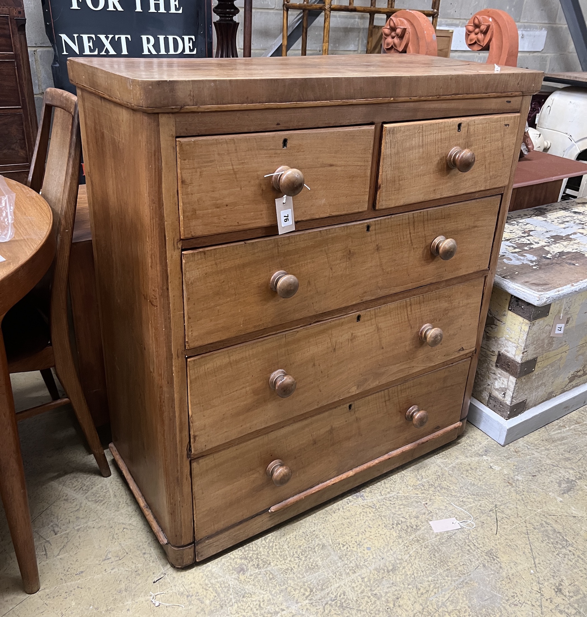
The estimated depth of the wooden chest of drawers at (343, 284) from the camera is 185.3 centimetres.
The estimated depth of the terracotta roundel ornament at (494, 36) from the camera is 244.4 centimetres.
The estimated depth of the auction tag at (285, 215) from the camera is 168.3 centimetres.
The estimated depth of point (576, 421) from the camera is 252.8 centimetres.
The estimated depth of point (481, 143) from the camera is 190.5 centimetres.
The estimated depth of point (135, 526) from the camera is 206.0 centimetres.
